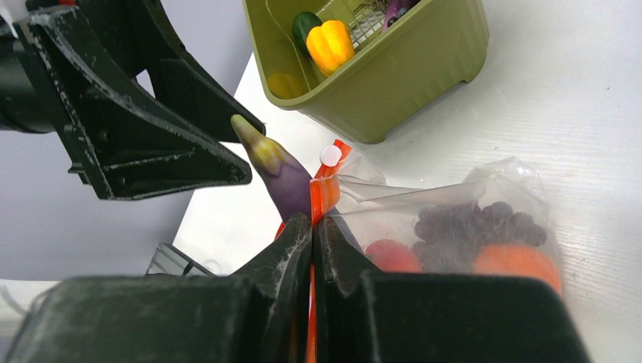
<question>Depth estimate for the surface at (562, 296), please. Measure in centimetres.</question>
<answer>29.7 centimetres</answer>
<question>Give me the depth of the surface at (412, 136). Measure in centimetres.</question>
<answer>45.4 centimetres</answer>
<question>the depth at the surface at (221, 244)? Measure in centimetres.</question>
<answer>64.2 centimetres</answer>
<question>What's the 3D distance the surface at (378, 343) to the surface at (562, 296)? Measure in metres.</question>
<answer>0.356 metres</answer>
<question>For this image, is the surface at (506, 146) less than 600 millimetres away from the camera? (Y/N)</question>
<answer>Y</answer>
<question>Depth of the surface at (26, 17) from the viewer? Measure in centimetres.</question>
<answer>14.1 centimetres</answer>
